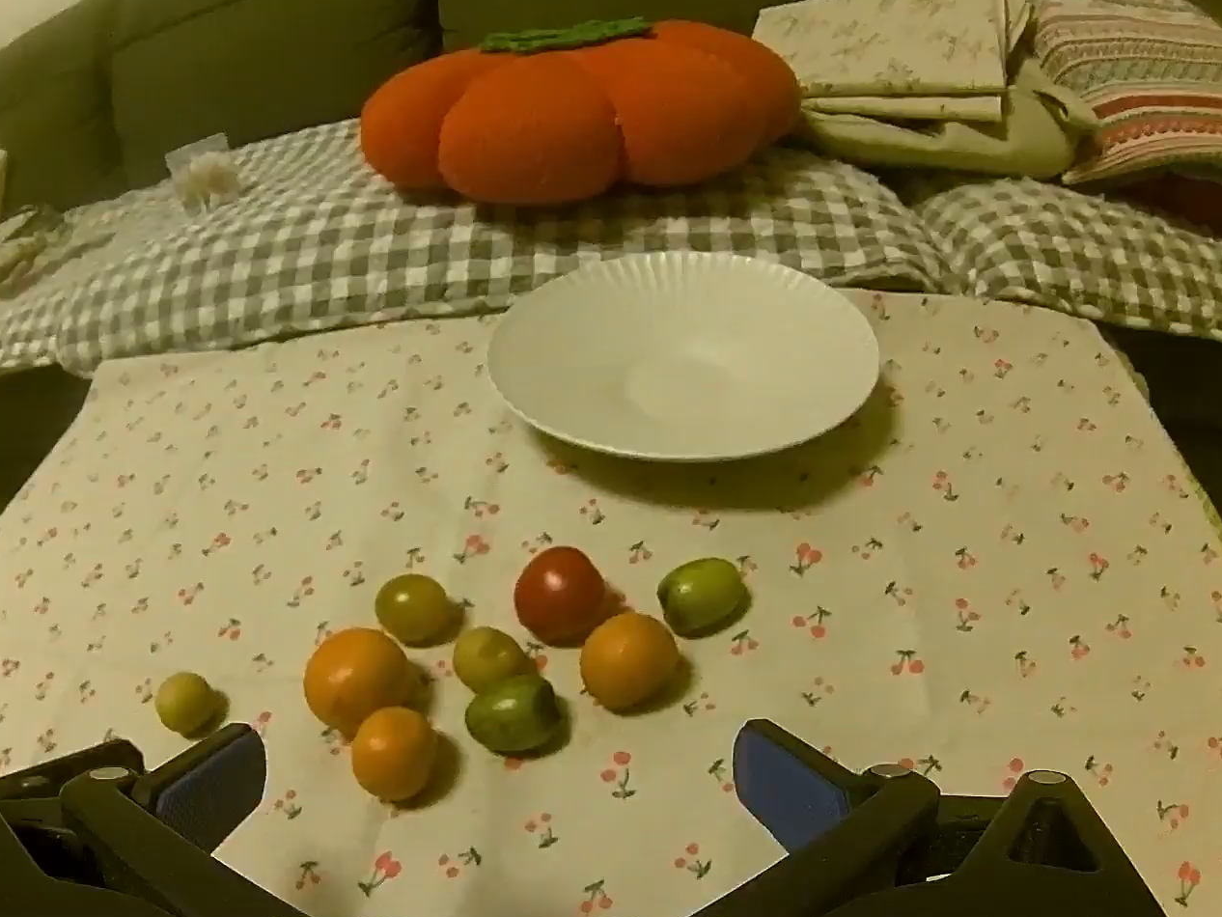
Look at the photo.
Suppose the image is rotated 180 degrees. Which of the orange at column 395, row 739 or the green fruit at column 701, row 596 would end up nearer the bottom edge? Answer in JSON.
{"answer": "the green fruit"}

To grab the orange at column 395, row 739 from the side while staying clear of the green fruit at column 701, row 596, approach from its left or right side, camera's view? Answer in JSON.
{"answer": "left"}

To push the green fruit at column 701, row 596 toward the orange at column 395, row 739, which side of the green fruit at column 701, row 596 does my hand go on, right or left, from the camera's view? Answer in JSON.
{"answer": "right"}

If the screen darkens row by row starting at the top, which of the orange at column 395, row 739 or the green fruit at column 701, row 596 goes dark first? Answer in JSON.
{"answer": "the green fruit"}

